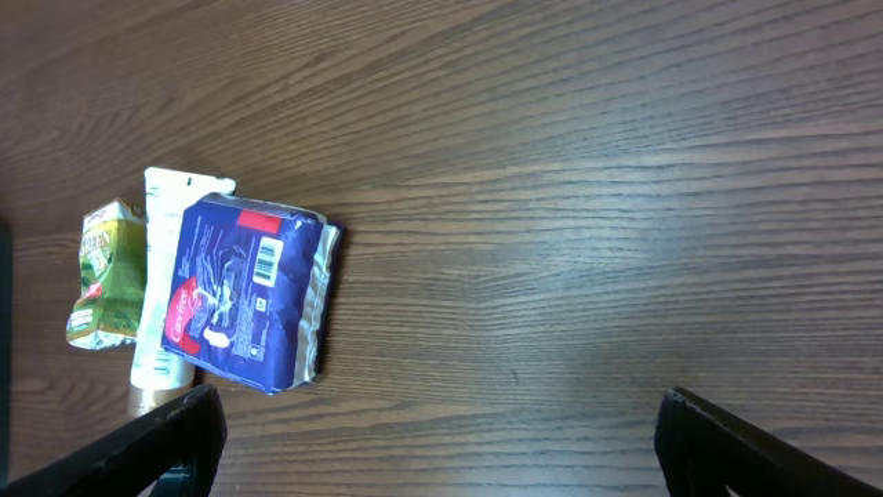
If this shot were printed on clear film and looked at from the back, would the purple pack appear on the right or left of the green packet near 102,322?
left
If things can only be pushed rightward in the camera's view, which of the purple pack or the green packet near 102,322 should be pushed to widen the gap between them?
the purple pack
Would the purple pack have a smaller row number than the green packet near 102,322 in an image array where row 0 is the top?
yes
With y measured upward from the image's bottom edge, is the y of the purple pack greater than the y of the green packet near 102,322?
yes
